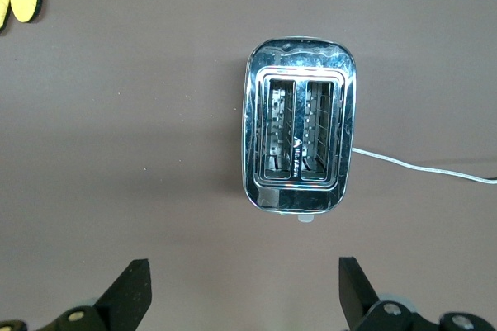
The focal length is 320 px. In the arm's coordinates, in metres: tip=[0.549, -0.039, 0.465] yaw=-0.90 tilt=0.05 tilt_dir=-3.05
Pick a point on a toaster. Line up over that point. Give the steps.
Toaster: at (299, 146)
Spot straight below the gripper: (262, 157)
Offset right in the picture ≈ 0.052 m
Offset up in the picture ≈ 0.015 m
Picture right, in the arm's axes = (cos(yaw), sin(yaw)) = (cos(-0.90), sin(-0.90)) = (0.622, -0.783)
Picture up, in the arm's axes = (-sin(yaw), cos(yaw)) = (0.783, 0.622)
Move = offset right * picture right + offset up * picture up = 0.052 * (0.622, -0.783) + 0.015 * (0.783, 0.622) = (0.044, -0.031) m
Goal = tip + move = (0.549, -0.039) + (0.044, -0.031) = (0.593, -0.070) m
Distance to move = sqrt(0.044^2 + (-0.031)^2) = 0.054 m
Lined up to begin with (within 0.02 m)? 0.054 >= 0.02, so no
